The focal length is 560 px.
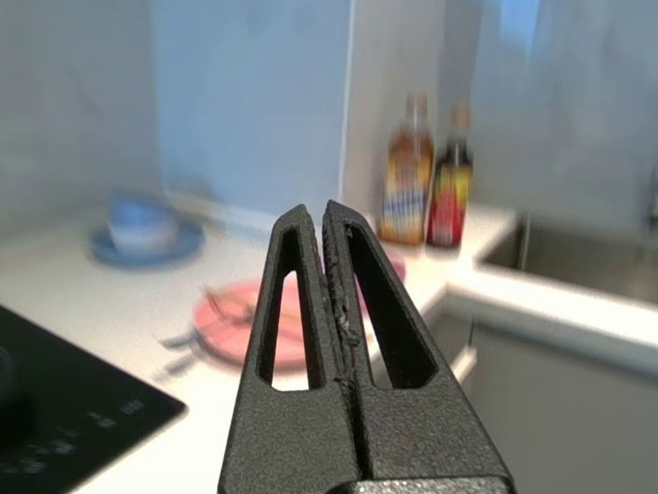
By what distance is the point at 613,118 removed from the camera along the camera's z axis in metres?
1.236

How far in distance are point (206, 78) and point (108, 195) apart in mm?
284

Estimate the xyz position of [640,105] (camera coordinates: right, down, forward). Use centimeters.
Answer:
(63.0, -28.7, 120.5)

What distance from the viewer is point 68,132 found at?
0.903m

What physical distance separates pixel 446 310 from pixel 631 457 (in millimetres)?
332

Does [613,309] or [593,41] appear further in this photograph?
[593,41]

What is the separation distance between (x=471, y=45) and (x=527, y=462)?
33.42 inches

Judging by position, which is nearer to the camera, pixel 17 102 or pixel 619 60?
pixel 17 102

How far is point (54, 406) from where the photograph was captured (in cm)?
51.9

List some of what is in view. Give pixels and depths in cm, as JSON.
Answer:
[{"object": "pink plate", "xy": [222, 333], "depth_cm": 65.9}]

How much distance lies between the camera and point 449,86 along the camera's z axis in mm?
1198

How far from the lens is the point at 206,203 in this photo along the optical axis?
1066mm

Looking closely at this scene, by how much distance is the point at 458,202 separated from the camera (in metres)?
0.981

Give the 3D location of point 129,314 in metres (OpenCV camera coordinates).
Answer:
(-0.271, 0.092, 0.719)

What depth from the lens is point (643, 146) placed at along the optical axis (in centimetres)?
122.5

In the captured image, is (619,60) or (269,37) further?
(619,60)

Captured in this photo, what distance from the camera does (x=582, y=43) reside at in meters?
1.220

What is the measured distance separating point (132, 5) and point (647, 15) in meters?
0.982
